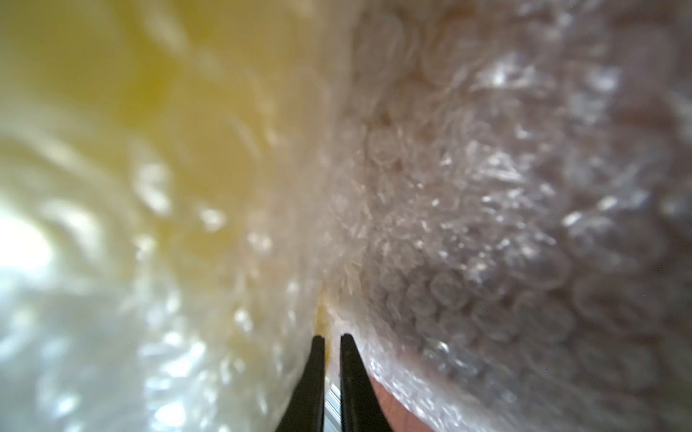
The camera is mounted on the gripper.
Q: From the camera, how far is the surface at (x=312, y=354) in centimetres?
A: roughly 9.0 centimeters
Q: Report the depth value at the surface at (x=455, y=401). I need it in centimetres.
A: roughly 8.3 centimeters
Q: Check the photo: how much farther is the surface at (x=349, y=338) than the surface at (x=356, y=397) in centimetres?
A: roughly 2.3 centimeters
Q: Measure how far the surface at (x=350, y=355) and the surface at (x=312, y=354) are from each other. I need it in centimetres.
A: roughly 1.4 centimeters
